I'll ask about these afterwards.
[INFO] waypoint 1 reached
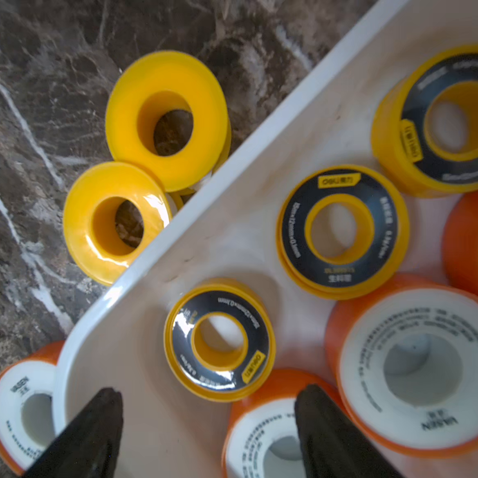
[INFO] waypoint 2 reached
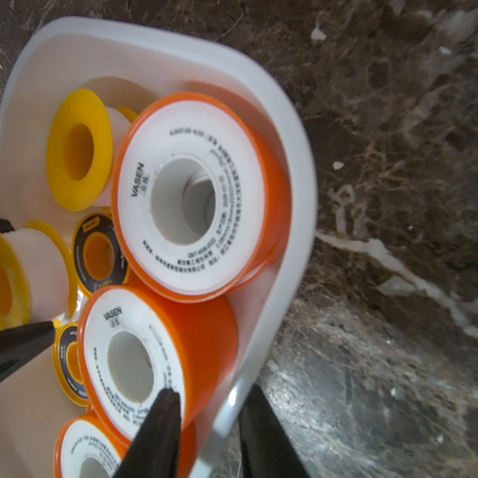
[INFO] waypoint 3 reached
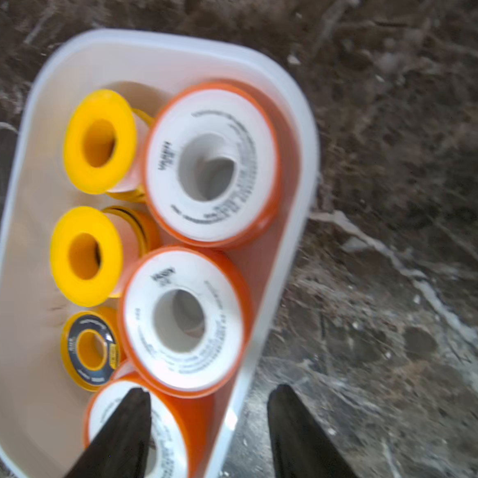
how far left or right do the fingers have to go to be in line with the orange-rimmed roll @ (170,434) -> 0.8 in to the left
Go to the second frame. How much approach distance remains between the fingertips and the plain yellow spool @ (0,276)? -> roughly 1.9 in
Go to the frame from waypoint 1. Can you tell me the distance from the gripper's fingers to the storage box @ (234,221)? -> roughly 3.1 in
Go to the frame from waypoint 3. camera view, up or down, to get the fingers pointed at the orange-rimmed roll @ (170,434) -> down
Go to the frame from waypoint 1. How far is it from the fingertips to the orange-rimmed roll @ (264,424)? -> roughly 2.0 in
